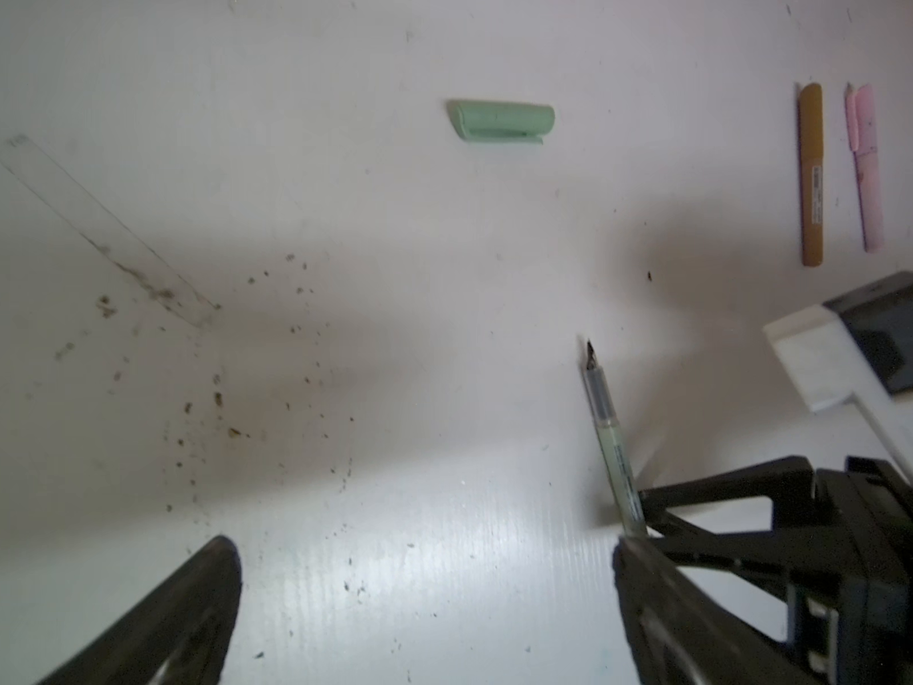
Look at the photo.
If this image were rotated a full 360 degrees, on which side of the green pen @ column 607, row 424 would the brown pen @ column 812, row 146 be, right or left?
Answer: Right.
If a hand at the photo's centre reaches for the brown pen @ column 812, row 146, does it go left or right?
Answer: Right.
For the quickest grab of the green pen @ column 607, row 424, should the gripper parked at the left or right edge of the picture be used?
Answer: Right.
